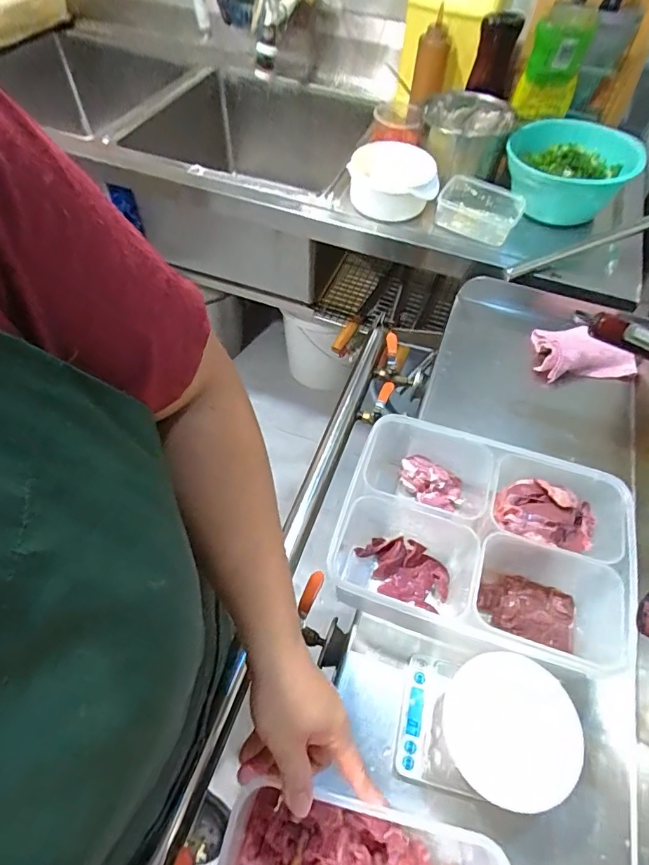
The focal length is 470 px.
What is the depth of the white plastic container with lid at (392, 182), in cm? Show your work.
Edges: (350, 183), (439, 183)
Real size ≈ 16.1 cm
Size in the image = 439 - 350 = 89 px
Depth = focal length * real size / size in the image = 470 * 16.1 / 89 = 85.0 cm
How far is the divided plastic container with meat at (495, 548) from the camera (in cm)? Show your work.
Edges: (337, 519), (636, 603)
Real size ≈ 34.7 cm
Size in the image = sqrt((636 - 337)^2 + (603 - 519)^2) = 311 px
Depth = focal length * real size / size in the image = 470 * 34.7 / 311 = 52.4 cm
